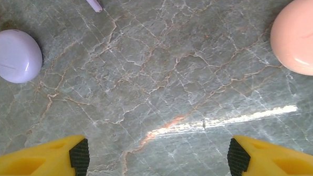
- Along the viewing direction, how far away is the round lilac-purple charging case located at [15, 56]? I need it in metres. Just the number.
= 0.177
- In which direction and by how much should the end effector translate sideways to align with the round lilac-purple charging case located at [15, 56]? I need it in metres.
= left: 0.124
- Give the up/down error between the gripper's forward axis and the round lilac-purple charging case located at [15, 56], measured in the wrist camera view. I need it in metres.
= up: 0.004
